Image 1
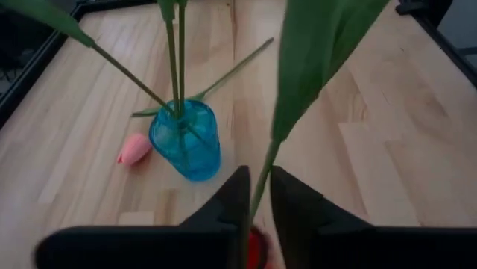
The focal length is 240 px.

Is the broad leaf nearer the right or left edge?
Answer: left
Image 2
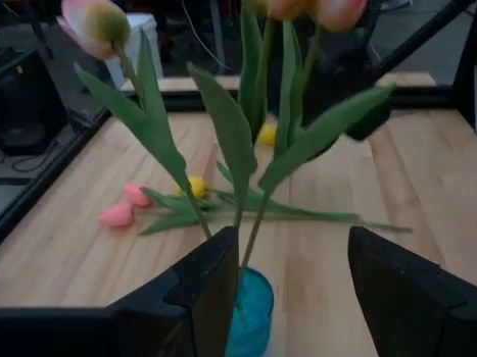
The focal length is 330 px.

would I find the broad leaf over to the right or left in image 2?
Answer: right
